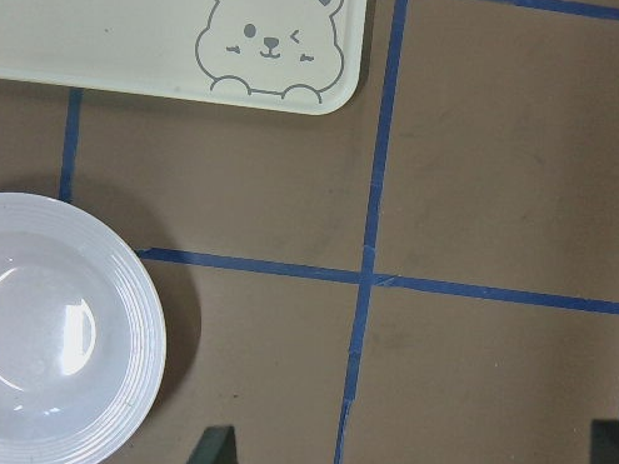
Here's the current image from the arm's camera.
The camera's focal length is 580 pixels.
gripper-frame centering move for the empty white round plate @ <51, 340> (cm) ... left 26.7, then down 6.2
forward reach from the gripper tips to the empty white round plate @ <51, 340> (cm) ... 30.2
